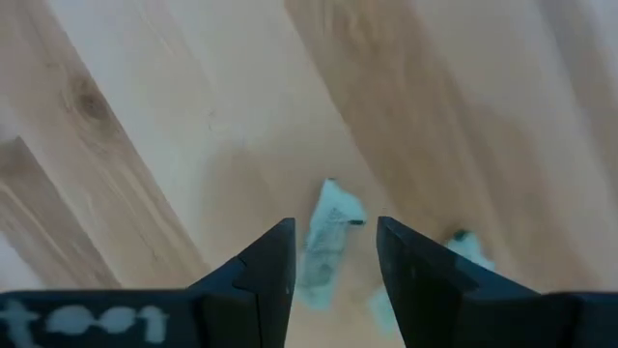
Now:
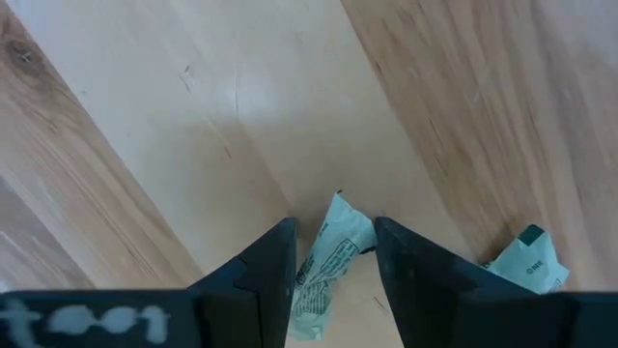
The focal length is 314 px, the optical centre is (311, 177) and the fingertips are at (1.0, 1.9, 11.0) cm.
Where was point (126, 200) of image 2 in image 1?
[154, 213]
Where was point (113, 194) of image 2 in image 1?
[146, 208]
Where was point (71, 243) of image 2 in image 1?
[105, 248]
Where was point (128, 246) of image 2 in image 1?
[155, 252]
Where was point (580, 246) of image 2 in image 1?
[499, 244]
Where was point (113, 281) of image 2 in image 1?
[135, 280]
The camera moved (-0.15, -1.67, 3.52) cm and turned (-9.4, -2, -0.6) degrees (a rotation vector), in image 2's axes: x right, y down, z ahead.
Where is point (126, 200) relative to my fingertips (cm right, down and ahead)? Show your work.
Same point in image 1: (154, 213)
Lens distortion: small
Without the rotation = (154, 213) rotated by (9.4, 2, 0.6) degrees = (168, 160)
Shift in x = 168 - 126 = 42 px
Pixels from centre = 168 - 311 = -143 px
Depth = (focal length × move right - pixels from centre × move ahead) / shift = (314 × (-0.15) - (-143) × 3.52) / 42 = (-47.1 - (-503.36)) / 42 = 456.26 / 42 = 10.9 cm
Right of the camera = (x - centre x) × depth / focal length = (126 - 311) × 10.9 / 314 = -6.4 cm
Down from the camera = (y - centre y) × depth / focal length = (200 - 177) × 10.9 / 314 = 0.8 cm
Offset = (right, down, depth) - fingertips = (-6.4, 0.8, 10.9) - (1.0, 1.9, 11.0) = (-7.4, -1.1, -0.1) cm
Would closing now pinch that exact spot? no
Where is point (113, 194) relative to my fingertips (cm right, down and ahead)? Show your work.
Same point in image 1: (146, 208)
Lens distortion: small
Without the rotation = (146, 208) rotated by (9.4, 2, 0.6) degrees = (160, 155)
Shift in x = 160 - 113 = 47 px
Pixels from centre = 160 - 311 = -151 px
Depth = (focal length × move right - pixels from centre × move ahead) / shift = (314 × (-0.15) - (-151) × 3.52) / 47 = (-47.1 - (-531.52)) / 47 = 484.42 / 47 = 10.3 cm
Right of the camera = (x - centre x) × depth / focal length = (113 - 311) × 10.3 / 314 = -6.5 cm
Down from the camera = (y - centre y) × depth / focal length = (194 - 177) × 10.3 / 314 = 0.6 cm
Offset = (right, down, depth) - fingertips = (-6.5, 0.6, 10.3) - (1.0, 1.9, 11.0) = (-7.5, -1.3, -0.7) cm
Would closing now pinch that exact spot? no
